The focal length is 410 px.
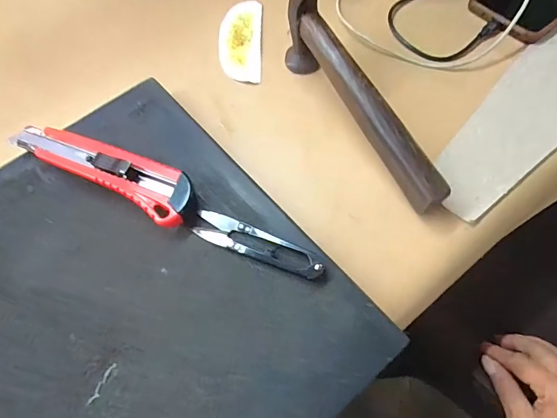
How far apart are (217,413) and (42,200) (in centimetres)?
20.2

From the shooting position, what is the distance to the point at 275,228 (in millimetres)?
283

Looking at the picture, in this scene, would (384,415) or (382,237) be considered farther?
(384,415)

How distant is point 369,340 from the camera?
0.247 m

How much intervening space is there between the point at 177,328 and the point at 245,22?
0.301 meters

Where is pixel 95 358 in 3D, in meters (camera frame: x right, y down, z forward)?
(-0.113, 0.092, 0.252)

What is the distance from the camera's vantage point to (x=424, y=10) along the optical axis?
1.326ft

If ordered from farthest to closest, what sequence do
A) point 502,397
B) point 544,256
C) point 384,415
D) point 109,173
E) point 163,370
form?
point 384,415 → point 544,256 → point 502,397 → point 109,173 → point 163,370

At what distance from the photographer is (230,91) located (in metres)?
0.376

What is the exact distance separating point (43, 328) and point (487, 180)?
0.333 meters

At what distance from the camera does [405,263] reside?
0.284m

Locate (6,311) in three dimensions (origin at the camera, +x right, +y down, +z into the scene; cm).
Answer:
(-17.9, 6.7, 26.9)

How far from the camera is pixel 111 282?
0.279 m

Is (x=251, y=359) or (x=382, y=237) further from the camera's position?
(x=382, y=237)

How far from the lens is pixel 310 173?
0.343 m

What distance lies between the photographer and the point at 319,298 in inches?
10.32

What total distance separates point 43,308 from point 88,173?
3.81 inches

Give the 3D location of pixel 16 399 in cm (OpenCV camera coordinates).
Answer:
(-15.5, 11.3, 24.2)

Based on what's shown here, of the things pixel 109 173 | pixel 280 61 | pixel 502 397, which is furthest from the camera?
pixel 280 61

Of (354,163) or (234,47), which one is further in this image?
(234,47)

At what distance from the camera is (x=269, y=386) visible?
243mm

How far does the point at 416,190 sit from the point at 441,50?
171mm

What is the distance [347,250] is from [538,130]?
19.5 centimetres
